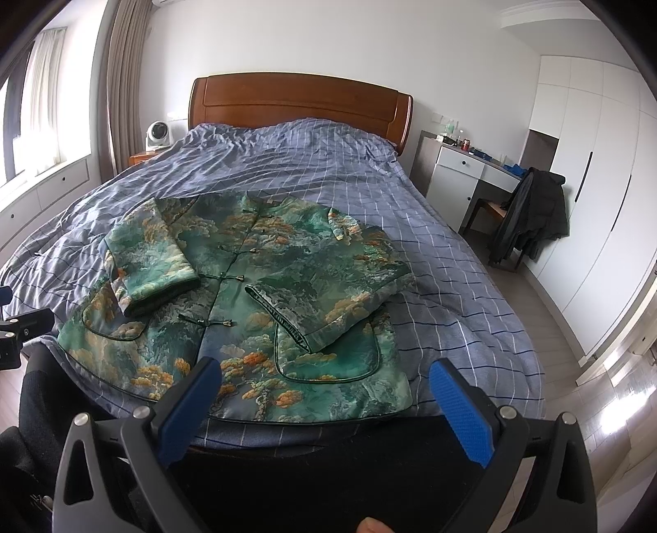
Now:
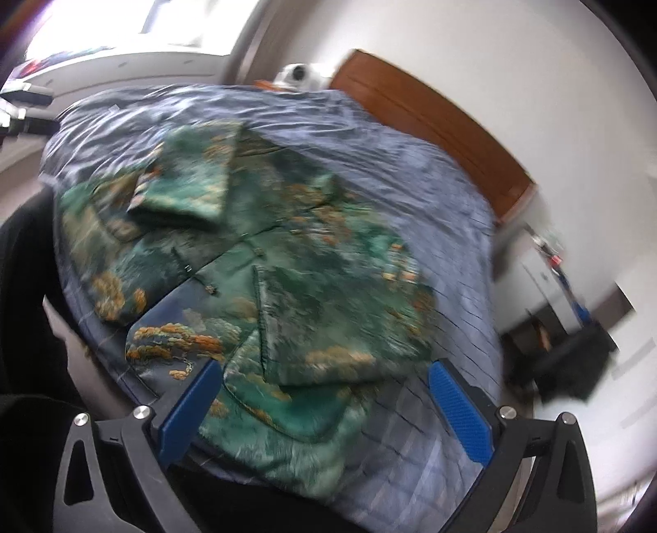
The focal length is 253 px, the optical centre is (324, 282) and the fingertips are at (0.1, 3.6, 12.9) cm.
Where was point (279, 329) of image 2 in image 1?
[294, 313]
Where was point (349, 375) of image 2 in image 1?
[361, 314]
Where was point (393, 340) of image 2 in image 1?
[373, 274]
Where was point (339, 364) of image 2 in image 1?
[350, 310]
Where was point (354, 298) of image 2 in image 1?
[327, 265]
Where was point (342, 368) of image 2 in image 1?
[353, 311]
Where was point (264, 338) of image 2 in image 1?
[288, 327]
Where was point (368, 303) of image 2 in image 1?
[339, 262]
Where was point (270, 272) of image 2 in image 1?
[260, 283]
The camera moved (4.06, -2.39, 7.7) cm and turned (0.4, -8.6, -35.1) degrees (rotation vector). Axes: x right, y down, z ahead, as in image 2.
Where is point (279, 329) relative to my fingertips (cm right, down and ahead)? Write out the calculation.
In image 1: (294, 313)
Lens distortion: small
Without the rotation = (294, 313) rotated by (-0.4, 8.6, 35.1) degrees = (317, 303)
Disparity in x = 317 − 279 = 38 px
Pixels from centre = 317 − 324 = -7 px
Depth = (focal length × move right − pixels from centre × move ahead) / disparity = (253 × 4.06 − (-7) × 7.7) / 38 = (1027.18 − (-53.9)) / 38 = 1081.08 / 38 = 28.4 cm
Right of the camera ≈ -5.3 cm
Down from the camera ≈ 5.4 cm
From the fingertips = (right, down, depth) − fingertips = (-5.3, 5.4, 28.4) − (0.1, 3.6, 12.9) = (-5.4, 1.8, 15.5) cm
Would closing now pinch that exact spot? no
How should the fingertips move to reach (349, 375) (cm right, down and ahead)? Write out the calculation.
In image 1: (361, 314)
Lens distortion: too large to triangulate
Estimated depth ≈ 30.8 cm
Right of the camera ≈ 3.1 cm
Down from the camera ≈ 12.0 cm
From the fingertips = (right, down, depth) − fingertips = (3.1, 12.0, 30.8) − (0.1, 3.6, 12.9) = (3.0, 8.4, 17.9) cm
Would closing now pinch that exact spot? no
